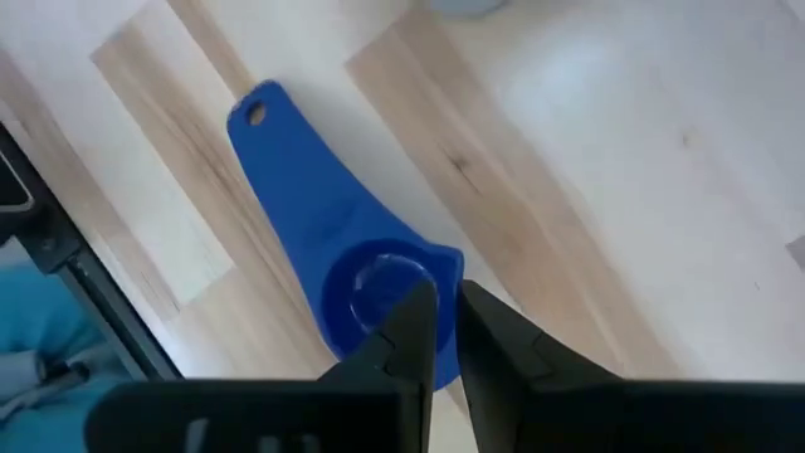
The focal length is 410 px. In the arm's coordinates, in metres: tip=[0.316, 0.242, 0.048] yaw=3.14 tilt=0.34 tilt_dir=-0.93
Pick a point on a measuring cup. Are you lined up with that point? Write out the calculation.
Measuring cup: at (330, 242)
Going straight down, the gripper lands at: (464, 266)
Gap right in the picture: about -0.046 m
Gap up in the picture: about 0.010 m
Picture right, in the arm's axes = (cos(yaw), sin(yaw)) = (cos(3.14), sin(3.14)) = (-1.000, 0.002)
Picture up, in the arm's axes = (-sin(yaw), cos(yaw)) = (-0.002, -1.000)
Move = gap right * picture right + gap up * picture up = -0.046 * (-1.000, 0.002) + 0.010 * (-0.002, -1.000) = (0.046, -0.010) m
Goal = tip + move = (0.316, 0.242) + (0.046, -0.010) = (0.362, 0.232) m
Distance to move = sqrt(0.046^2 + (-0.010)^2) = 0.047 m
Lined up (within 0.02 m)? 0.047 >= 0.02, so no
